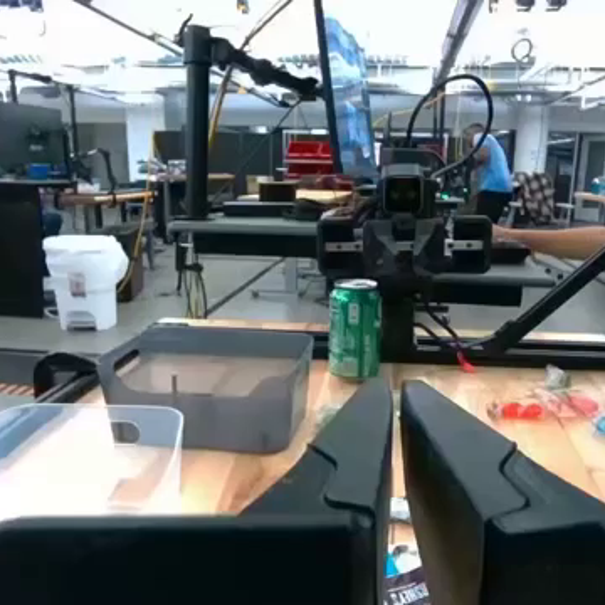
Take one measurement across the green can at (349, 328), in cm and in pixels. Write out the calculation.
Actual size ≈ 6.2 cm
Opposite edges: (329, 328), (379, 329)
Apparent size = √((379 − 329)² + (329 − 328)²) = 50 px
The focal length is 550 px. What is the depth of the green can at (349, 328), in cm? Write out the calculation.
Depth = focal length × actual size ÷ apparent size = 550 × 6.2 ÷ 50 = 68.2 cm
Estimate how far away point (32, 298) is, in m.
3.914
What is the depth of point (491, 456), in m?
0.072
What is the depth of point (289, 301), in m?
4.124
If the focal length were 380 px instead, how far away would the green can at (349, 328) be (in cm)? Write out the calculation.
Depth = focal length × actual size ÷ apparent size = 380 × 6.2 ÷ 50 = 47.1 cm
